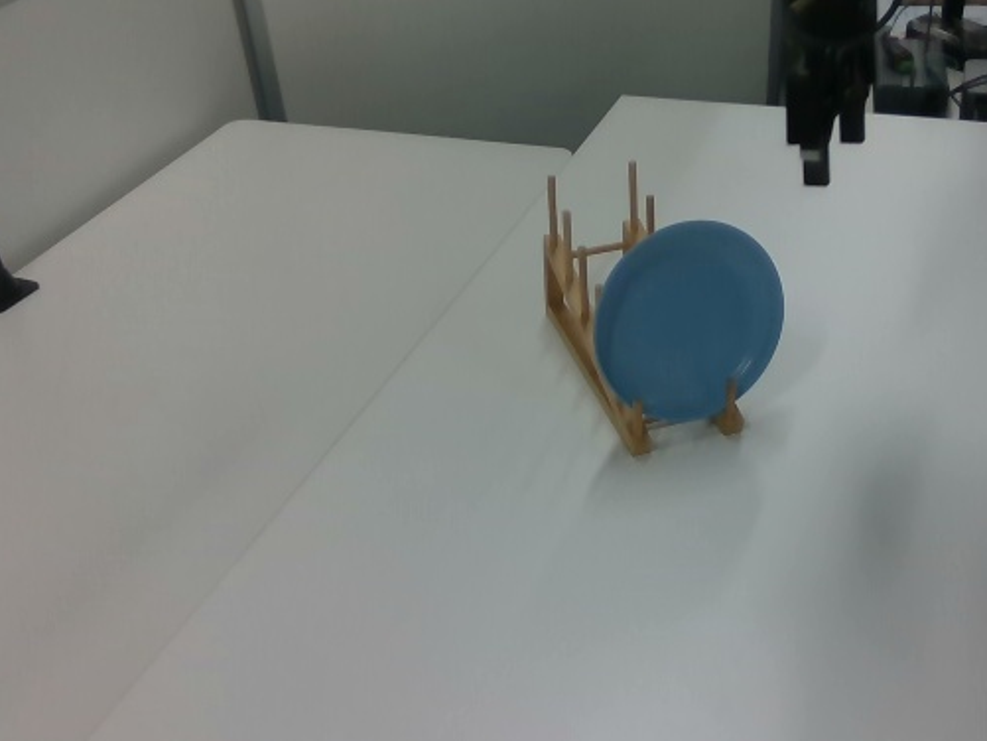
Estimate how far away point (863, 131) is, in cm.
107.2
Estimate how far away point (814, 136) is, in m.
0.97
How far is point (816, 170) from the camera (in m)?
1.00
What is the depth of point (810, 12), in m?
0.95
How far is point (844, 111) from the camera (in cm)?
107.0
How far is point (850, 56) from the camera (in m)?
1.00
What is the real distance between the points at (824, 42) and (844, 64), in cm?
4.5
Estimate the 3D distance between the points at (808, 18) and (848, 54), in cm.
6.5
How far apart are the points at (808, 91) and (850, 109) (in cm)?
12.7
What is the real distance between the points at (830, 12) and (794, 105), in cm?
7.4
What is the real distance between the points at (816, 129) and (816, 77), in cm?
4.0
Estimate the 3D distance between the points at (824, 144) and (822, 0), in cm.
11.3
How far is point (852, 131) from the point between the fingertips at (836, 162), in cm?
4.4
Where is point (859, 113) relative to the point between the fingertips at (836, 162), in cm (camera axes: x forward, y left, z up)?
0.9, -2.3, 4.6
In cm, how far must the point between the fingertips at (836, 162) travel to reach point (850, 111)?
5.2
